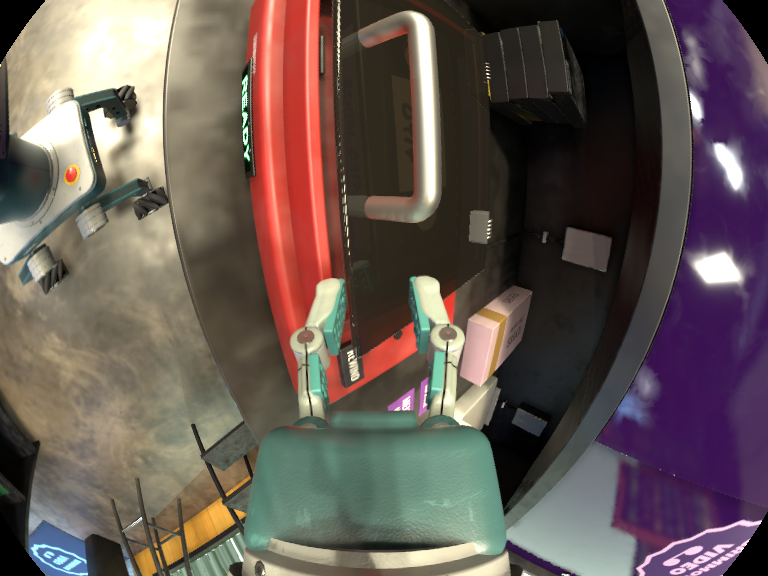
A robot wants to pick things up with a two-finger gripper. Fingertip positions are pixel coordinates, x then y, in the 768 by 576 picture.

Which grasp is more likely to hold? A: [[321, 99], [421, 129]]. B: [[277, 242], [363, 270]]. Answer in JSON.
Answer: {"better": "A", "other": "misses"}

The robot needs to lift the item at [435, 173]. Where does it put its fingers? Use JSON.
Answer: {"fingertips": [[352, 110], [404, 120]]}

